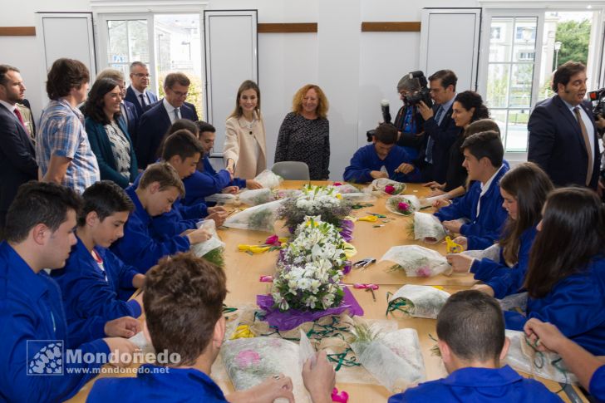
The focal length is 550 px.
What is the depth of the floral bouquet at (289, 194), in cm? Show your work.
Edge pixels: (273, 192), (301, 192)
True size ≈ 20.8 cm
Size in the image = 301 - 273 = 28 px
Depth = focal length × true size / size in the image = 550 × 20.8 / 28 = 408.6 cm
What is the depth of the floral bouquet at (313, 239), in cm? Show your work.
Edge pixels: (279, 258), (347, 258)
True size ≈ 28.6 cm
Size in the image = 347 - 279 = 68 px
Depth = focal length × true size / size in the image = 550 × 28.6 / 68 = 231.3 cm
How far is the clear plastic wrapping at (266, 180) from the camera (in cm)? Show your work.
Edge pixels: (260, 172), (277, 187)
True size ≈ 19.2 cm
Size in the image = √((277 - 260)² + (187 - 172)²) = 23 px
Depth = focal length × true size / size in the image = 550 × 19.2 / 23 = 459.1 cm
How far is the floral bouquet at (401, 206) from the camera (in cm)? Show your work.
Edge pixels: (385, 205), (420, 205)
True size ≈ 24.5 cm
Size in the image = 420 - 385 = 35 px
Depth = focal length × true size / size in the image = 550 × 24.5 / 35 = 385.0 cm
